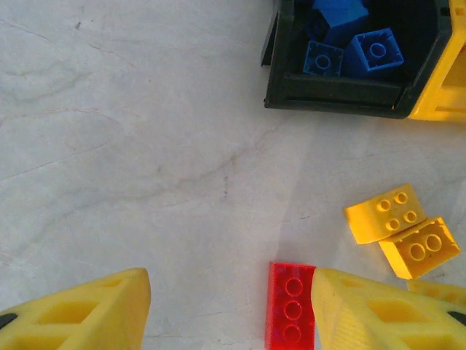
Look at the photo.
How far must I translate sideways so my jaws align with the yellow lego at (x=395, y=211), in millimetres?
133 right

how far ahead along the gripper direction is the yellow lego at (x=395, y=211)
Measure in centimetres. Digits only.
12.4

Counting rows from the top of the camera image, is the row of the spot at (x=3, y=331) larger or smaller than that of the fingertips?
larger

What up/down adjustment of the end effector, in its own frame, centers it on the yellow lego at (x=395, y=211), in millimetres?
53 down

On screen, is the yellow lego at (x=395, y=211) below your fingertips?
no

